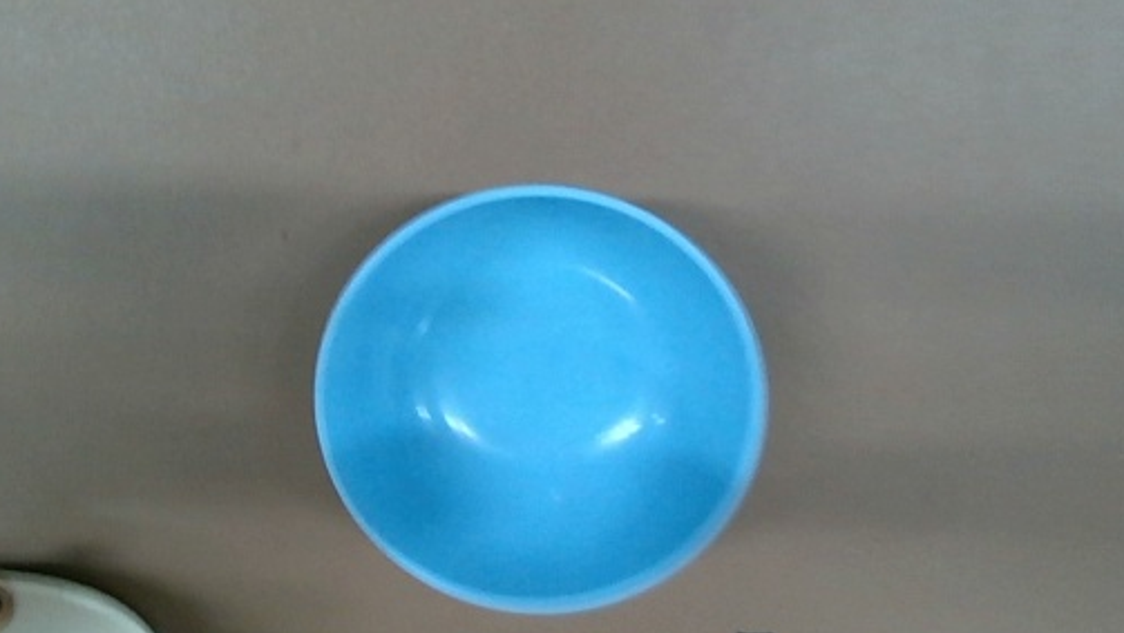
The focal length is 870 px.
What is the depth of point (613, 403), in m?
0.304
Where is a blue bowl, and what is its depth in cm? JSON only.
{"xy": [541, 383], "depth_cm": 30.4}
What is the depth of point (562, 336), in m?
0.300
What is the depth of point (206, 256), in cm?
30.6
